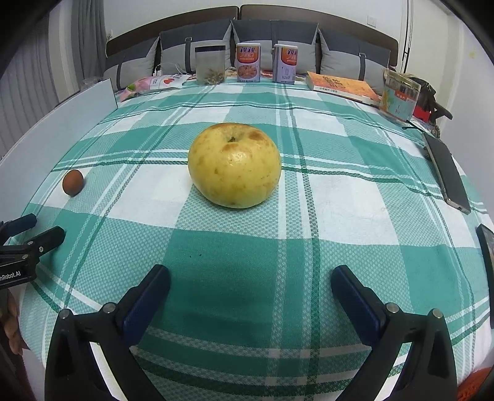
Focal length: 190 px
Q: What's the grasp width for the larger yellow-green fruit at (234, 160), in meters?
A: 0.064
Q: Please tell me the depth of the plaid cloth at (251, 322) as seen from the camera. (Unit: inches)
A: 3.6
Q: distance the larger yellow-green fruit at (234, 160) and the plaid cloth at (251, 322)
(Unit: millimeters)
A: 93
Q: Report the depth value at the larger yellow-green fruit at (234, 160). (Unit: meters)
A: 0.111
